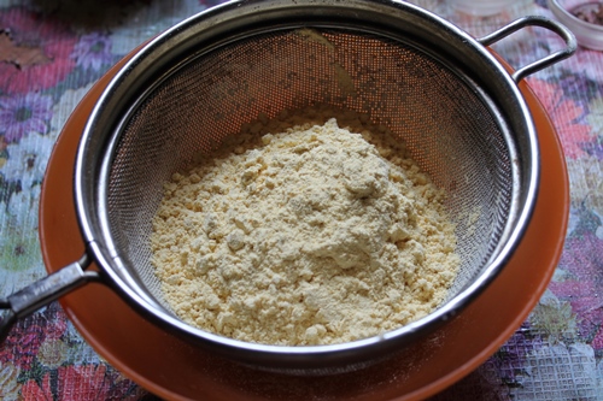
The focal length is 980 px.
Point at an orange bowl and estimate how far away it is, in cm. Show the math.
Location: (243, 382)
Edges: (62, 302), (536, 302)
Apparent span = 536 − 62 = 474 px
Real span ≈ 20.1 cm
Depth = focal length × real span ÷ apparent span = 980 × 20.1 ÷ 474 = 41.6 cm
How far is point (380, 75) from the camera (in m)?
0.496
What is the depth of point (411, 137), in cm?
49.4
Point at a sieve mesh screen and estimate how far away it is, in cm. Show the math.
Location: (300, 83)
Edges: (127, 127), (503, 127)
Apparent span = 503 − 127 = 376 px
Real span ≈ 18.6 cm
Depth = focal length × real span ÷ apparent span = 980 × 18.6 ÷ 376 = 48.5 cm
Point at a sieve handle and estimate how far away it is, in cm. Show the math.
Location: (542, 24)
Edges: (478, 39), (577, 46)
Apparent span = √((577 − 478)² + (46 − 39)²) = 99 px
Real span ≈ 4.6 cm
Depth = focal length × real span ÷ apparent span = 980 × 4.6 ÷ 99 = 45.5 cm
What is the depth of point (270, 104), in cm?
50.9
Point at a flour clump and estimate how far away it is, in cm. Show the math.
Location: (303, 236)
Edges: (151, 241), (452, 234)
Apparent span = √((452 − 151)² + (241 − 234)²) = 301 px
Real span ≈ 13.4 cm
Depth = focal length × real span ÷ apparent span = 980 × 13.4 ÷ 301 = 43.6 cm
